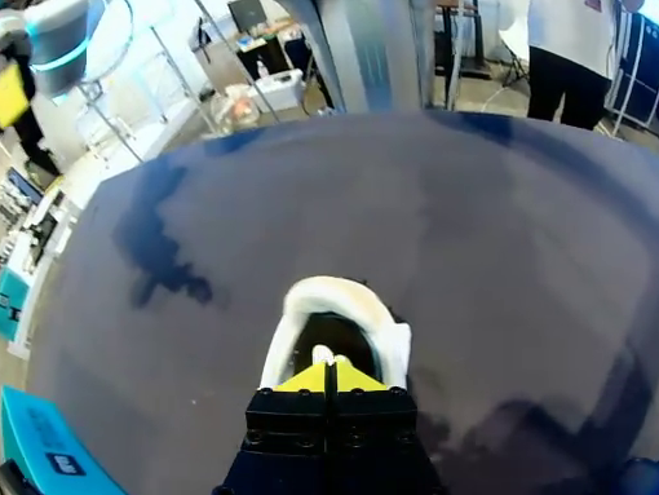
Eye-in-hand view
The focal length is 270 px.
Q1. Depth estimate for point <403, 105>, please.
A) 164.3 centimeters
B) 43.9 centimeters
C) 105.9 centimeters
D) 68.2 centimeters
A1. D)

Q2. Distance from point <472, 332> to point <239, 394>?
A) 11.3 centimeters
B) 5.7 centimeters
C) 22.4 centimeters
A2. C)

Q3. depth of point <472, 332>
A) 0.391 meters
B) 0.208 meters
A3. B)

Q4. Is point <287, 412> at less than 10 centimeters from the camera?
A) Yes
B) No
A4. A)

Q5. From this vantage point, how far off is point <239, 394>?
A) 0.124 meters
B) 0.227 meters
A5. B)

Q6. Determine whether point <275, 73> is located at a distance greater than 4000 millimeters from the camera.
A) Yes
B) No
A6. B)

